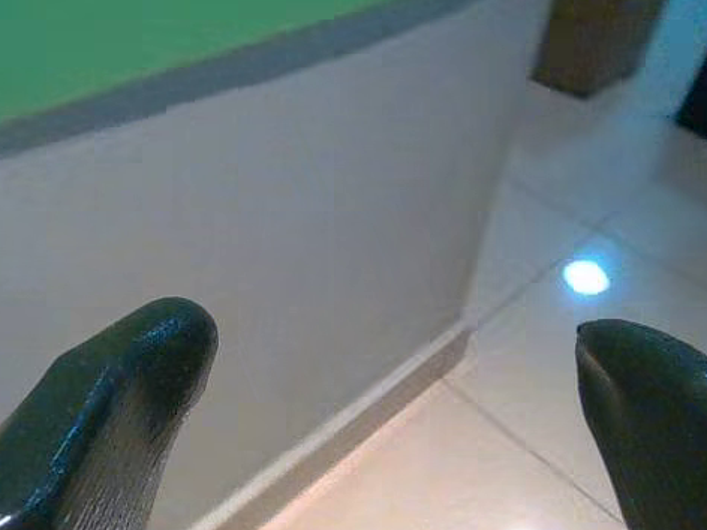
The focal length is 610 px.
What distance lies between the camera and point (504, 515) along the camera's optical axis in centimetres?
83.1

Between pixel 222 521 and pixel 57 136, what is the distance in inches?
22.43

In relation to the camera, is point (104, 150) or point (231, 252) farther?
point (231, 252)

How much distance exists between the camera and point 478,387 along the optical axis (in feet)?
3.18

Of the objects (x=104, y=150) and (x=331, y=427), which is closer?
(x=104, y=150)

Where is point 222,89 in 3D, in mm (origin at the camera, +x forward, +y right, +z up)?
(375, -80, 107)

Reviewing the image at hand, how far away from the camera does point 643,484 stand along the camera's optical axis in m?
0.08

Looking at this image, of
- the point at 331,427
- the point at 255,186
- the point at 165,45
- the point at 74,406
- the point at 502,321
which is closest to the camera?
the point at 74,406

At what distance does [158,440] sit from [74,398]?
0.73 inches

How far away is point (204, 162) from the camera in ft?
1.30

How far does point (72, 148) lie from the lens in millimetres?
321

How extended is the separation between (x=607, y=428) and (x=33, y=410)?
7.9 centimetres

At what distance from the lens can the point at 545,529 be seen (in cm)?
81.9

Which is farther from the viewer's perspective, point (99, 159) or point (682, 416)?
point (99, 159)

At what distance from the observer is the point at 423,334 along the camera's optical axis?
0.86 metres

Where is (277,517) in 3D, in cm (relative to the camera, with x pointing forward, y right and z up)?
(80.0, -10.1, -33.7)

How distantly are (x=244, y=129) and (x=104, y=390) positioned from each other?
35.5cm

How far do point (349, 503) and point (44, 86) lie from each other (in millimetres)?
705

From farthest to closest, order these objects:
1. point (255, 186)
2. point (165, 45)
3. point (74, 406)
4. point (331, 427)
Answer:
point (331, 427), point (255, 186), point (165, 45), point (74, 406)

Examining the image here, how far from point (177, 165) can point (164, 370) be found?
31.6cm

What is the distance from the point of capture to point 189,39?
0.32 m

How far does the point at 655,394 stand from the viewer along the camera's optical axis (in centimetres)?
8.1

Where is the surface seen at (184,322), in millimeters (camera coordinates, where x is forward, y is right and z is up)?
(94, -26, -9)
